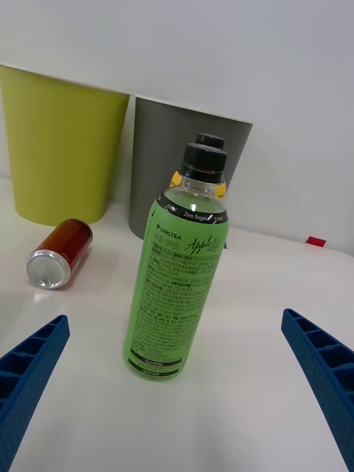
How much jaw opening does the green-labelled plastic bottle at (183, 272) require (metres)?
0.06 metres.
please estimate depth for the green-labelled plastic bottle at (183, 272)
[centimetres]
21 centimetres.
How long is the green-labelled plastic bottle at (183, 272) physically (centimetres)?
24 centimetres.
